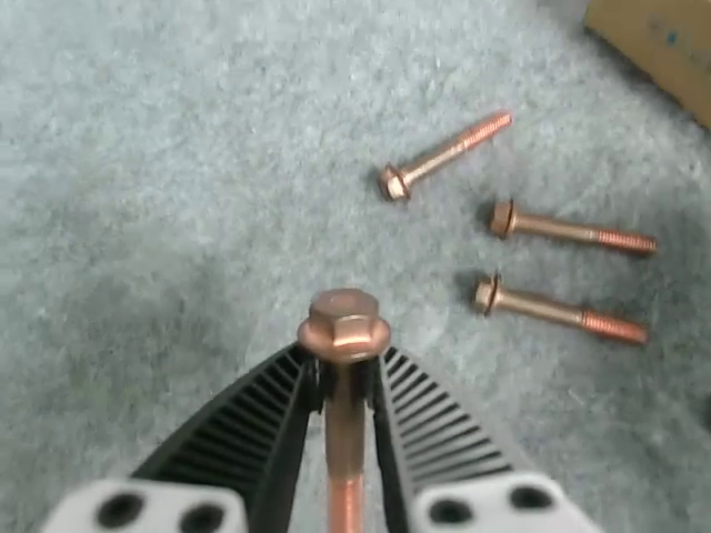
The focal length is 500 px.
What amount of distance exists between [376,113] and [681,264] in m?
0.166

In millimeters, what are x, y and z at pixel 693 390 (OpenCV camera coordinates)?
(144, 53, 215)

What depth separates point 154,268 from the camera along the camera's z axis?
25.8cm

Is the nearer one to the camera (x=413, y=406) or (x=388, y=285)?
(x=413, y=406)

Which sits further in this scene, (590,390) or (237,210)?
(237,210)

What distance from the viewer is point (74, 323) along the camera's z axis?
253mm

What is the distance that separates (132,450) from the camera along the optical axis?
23.1 centimetres

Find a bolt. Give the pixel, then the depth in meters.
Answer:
(346, 445), 0.126 meters

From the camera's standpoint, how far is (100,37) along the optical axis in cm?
31.0

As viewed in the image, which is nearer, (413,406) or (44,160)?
(413,406)

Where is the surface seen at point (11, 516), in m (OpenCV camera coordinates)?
(-0.158, 0.115, 0.227)

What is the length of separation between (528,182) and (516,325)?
0.239ft

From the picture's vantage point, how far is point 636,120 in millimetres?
255

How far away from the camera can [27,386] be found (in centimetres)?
24.6

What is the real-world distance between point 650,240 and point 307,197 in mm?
165

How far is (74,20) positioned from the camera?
0.316 meters

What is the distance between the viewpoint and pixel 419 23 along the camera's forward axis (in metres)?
0.286

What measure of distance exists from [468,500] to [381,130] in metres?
0.223
